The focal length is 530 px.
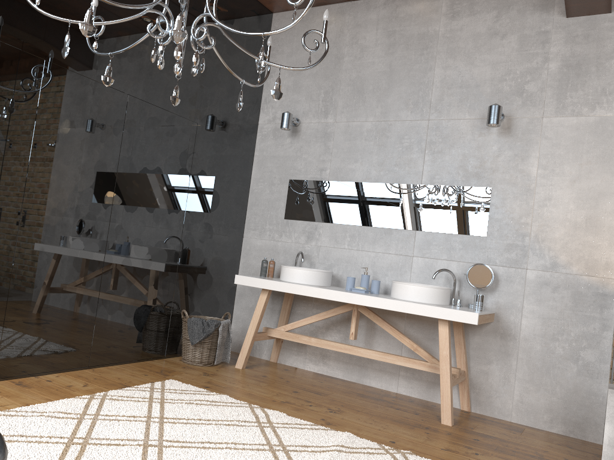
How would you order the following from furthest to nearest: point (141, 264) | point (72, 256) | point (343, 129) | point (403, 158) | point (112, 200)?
point (343, 129) > point (403, 158) > point (141, 264) > point (112, 200) > point (72, 256)

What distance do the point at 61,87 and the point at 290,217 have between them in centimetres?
223

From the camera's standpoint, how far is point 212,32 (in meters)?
4.59

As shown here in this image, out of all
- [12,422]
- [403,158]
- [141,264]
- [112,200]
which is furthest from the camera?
[403,158]

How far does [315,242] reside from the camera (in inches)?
188

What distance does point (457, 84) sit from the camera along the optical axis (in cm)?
428

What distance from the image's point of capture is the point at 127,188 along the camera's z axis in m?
3.95

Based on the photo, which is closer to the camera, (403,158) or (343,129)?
(403,158)

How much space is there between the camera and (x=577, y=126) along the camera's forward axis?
380cm

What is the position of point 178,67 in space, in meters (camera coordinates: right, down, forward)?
(-0.66, -0.84, 2.76)

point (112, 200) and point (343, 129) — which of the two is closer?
point (112, 200)

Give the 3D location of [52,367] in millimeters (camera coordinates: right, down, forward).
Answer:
(-1693, 915, 3537)

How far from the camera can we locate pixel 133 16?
2593mm

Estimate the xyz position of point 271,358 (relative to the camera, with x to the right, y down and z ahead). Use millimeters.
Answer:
(-326, 1174, 4853)

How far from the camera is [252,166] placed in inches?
215

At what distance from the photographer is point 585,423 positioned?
3.58 m

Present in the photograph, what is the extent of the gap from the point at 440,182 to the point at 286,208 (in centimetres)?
146

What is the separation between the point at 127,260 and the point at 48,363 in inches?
35.1

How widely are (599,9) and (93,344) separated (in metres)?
4.31

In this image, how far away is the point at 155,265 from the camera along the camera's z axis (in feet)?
13.9

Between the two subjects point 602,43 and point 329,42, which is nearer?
point 602,43

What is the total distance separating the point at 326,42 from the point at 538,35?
2066 millimetres

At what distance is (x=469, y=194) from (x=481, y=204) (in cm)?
12
